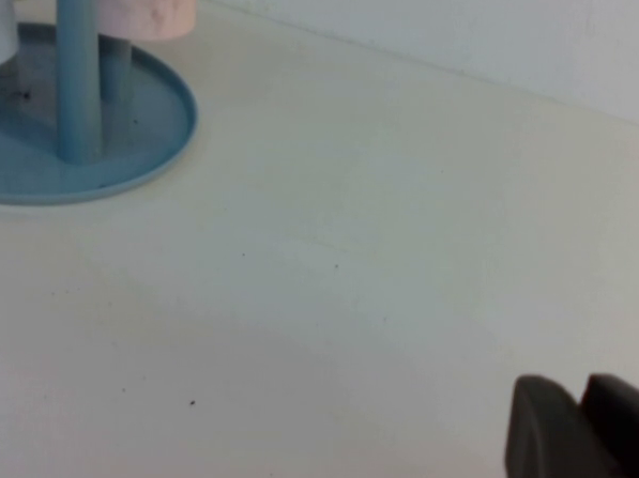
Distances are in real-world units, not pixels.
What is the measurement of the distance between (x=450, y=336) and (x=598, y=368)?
0.09 meters

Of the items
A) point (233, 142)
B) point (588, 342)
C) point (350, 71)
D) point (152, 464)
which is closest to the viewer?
point (152, 464)

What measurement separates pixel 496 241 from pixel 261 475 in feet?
0.77

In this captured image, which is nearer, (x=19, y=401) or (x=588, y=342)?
(x=19, y=401)

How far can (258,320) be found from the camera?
0.34 m

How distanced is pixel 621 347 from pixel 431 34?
342mm

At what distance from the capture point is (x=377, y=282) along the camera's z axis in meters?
0.38

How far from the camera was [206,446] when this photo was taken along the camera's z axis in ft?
0.91

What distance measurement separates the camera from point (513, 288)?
40.3 cm

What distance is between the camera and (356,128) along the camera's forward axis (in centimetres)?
50.0

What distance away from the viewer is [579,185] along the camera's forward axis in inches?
20.04

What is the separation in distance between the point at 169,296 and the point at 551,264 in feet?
0.81

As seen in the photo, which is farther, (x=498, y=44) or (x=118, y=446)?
(x=498, y=44)

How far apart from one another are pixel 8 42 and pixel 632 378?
38.4 centimetres

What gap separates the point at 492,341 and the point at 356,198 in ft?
0.43

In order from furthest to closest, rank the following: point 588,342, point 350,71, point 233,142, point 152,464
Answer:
1. point 350,71
2. point 233,142
3. point 588,342
4. point 152,464

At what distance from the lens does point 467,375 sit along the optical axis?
343mm

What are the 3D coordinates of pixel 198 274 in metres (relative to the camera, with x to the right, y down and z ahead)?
(-0.065, 0.019, 0.350)

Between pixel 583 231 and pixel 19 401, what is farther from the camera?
pixel 583 231

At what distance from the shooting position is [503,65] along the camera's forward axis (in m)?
0.61

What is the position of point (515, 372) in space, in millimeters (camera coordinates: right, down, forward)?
(106, 72, 352)

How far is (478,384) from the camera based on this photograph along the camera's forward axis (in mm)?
341

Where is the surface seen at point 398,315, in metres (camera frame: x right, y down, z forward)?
(0.044, 0.043, 0.363)
